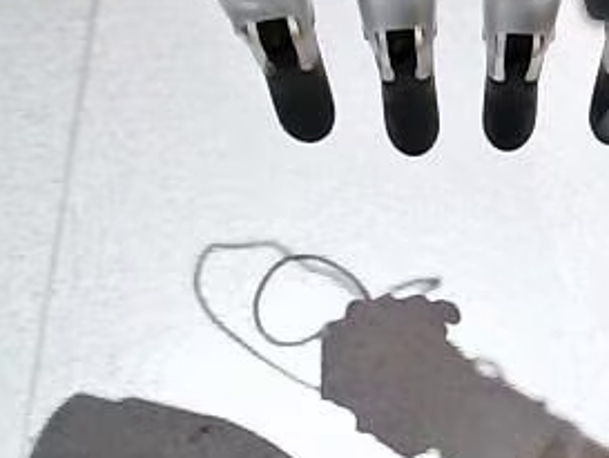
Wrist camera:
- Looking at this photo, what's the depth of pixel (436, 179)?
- Close to 22.7 inches.
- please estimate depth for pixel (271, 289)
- Maybe 21.8 inches.
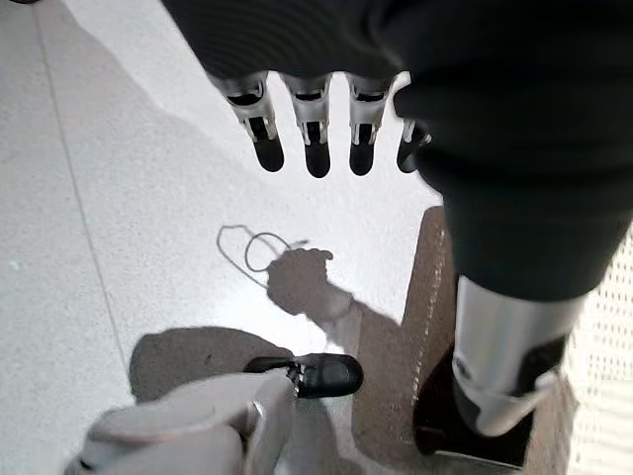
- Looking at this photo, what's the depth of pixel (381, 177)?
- Close to 24.7 inches.
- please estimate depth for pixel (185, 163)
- Maybe 22.9 inches.
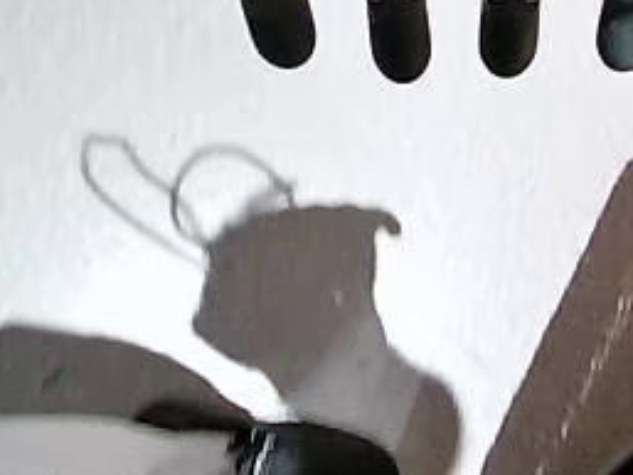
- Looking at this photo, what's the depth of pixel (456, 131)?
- Close to 24.4 inches.
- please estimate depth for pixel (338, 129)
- Maybe 24.1 inches.
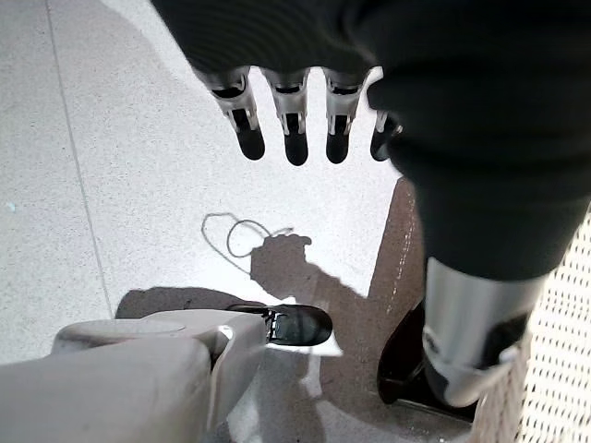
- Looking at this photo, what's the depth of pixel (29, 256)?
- Close to 19.3 inches.
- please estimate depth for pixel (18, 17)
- Maybe 23.1 inches.
